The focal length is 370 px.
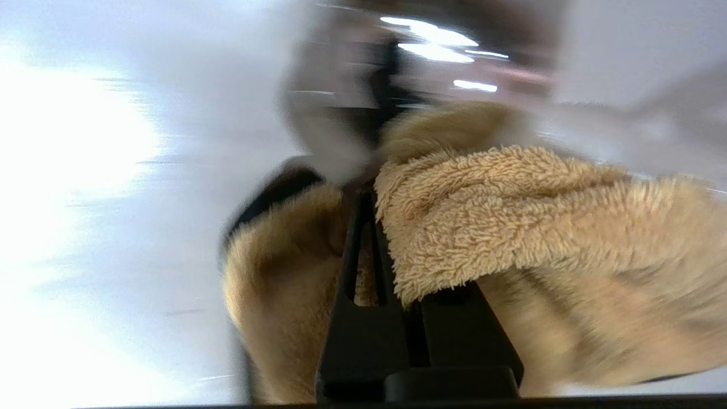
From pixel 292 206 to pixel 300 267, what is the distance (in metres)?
0.02

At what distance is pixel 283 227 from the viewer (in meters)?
0.11

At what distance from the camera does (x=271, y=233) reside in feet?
0.36

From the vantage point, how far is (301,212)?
114mm

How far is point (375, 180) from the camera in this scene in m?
0.11

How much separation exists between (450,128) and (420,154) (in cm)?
1.3

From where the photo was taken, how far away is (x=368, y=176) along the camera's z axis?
115mm

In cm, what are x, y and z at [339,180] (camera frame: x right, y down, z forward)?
(-0.8, -0.8, 11.7)

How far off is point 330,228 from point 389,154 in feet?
0.10

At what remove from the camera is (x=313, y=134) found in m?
0.13

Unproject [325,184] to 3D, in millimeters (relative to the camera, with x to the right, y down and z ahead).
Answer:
(-13, -7, 117)

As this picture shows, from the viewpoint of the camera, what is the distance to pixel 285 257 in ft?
0.36

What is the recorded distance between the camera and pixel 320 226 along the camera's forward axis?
11.6 centimetres
